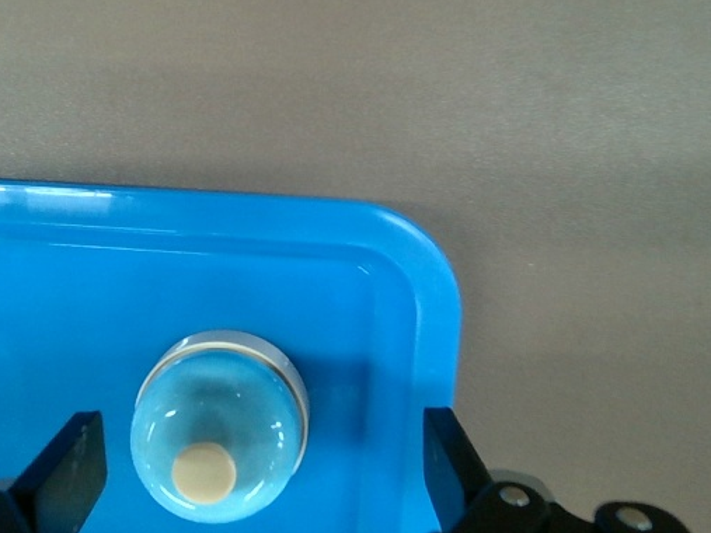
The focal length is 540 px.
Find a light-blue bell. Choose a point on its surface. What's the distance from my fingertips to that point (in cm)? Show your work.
Where the fingertips would meet: pixel (263, 418), depth ≈ 16.4 cm
Light-blue bell: pixel (220, 442), depth ≈ 16.9 cm
Ahead = object depth - fingertip depth = 16.9 - 16.4 = 0.5 cm
Right of the fingertips ≈ -1.4 cm
Down from the fingertips ≈ 0.9 cm
Total distance = √(ahead² + right² + down²) = √(0.5² + (-1.4)² + 0.9²) = 1.7 cm
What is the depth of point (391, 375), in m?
0.188
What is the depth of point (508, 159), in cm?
19.3
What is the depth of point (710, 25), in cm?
18.5
